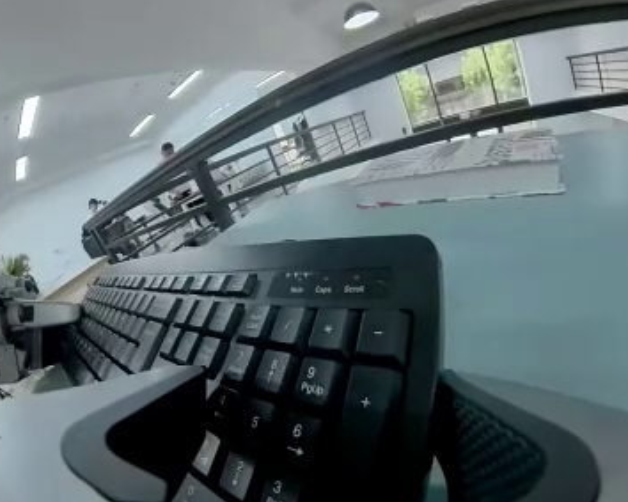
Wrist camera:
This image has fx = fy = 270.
Operator: how far away is the spot at <462, 320> from the camera in this shot
(Unit: m) Answer in JSON.
Robot: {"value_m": 0.16}
Operator: Answer this for the image: the spot at <387, 109> closer to the camera than the keyboard at pixel <316, 382>? Answer in JSON.
Robot: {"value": false}
Operator: depth from camera for the spot at <439, 77>
(Unit: m) Answer in JSON.
Robot: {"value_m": 5.08}
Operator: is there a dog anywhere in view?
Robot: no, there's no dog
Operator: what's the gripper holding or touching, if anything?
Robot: it seems to have a black keyboard between its fingers.
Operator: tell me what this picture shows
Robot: a wide, tilted view of a black keyboard between two dark gripper fingers, with metal railings, ceiling lights, a window and a few people in a bright indoor space behind it.
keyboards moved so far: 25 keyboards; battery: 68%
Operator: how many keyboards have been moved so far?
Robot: 25 keyboards
